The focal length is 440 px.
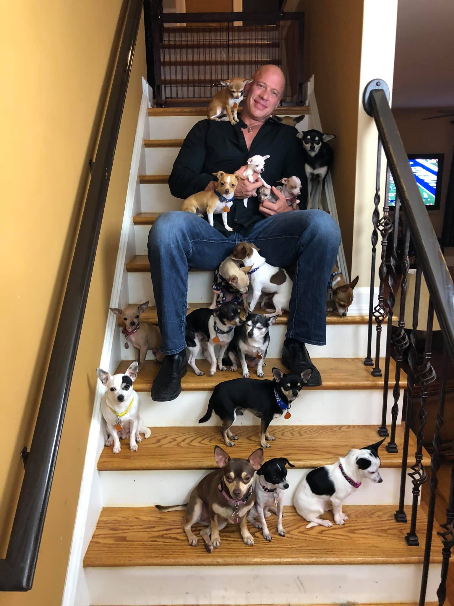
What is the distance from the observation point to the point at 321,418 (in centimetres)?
179

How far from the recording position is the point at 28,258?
1.12m

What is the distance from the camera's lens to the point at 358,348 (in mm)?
1977

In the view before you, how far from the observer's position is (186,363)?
184cm

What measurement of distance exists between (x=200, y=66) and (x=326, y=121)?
2114 millimetres

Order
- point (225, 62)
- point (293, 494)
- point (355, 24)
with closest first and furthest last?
point (293, 494), point (355, 24), point (225, 62)

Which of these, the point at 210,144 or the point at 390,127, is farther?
the point at 210,144

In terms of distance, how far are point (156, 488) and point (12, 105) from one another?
130 centimetres

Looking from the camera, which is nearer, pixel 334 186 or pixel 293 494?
pixel 293 494

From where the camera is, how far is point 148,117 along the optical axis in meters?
2.75

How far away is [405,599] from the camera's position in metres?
1.43

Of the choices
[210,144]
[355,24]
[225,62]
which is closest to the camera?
[355,24]

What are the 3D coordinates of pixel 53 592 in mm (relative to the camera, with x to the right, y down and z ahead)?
(-484, 805, 1226)

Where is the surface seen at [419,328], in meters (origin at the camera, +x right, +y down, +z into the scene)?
(1.35, 0.18, 3.08)

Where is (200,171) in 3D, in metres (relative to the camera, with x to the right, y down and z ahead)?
(-0.13, -0.67, 2.24)

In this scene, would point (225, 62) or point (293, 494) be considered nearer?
point (293, 494)

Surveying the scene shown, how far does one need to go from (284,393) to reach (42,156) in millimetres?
1078

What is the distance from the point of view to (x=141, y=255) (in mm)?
2365

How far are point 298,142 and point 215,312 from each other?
107 centimetres

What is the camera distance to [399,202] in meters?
1.52

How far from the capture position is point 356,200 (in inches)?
77.0

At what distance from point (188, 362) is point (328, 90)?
1662 mm

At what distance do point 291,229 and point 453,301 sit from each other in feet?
2.68
